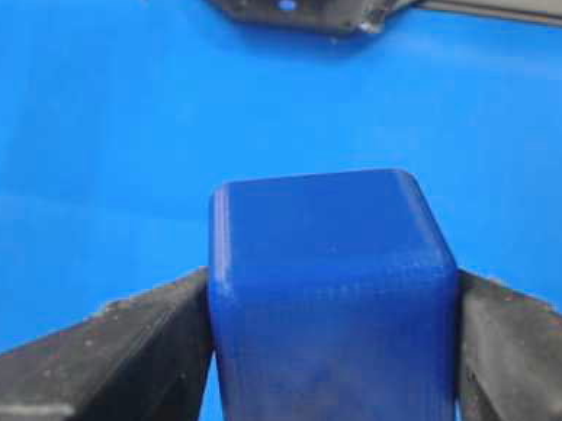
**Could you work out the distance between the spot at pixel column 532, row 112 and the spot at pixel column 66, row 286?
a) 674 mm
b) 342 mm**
b

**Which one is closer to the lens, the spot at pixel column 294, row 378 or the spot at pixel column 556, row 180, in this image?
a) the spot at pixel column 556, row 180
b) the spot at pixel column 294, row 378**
b

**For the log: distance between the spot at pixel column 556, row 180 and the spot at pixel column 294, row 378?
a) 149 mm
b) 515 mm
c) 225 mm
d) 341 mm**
b

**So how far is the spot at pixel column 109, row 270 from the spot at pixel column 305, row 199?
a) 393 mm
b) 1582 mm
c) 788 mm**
a

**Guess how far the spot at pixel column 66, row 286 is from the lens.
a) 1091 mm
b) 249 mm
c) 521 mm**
c

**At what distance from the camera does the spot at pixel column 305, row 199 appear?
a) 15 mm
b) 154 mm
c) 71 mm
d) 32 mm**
b

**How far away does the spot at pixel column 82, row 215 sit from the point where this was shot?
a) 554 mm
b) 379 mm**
a

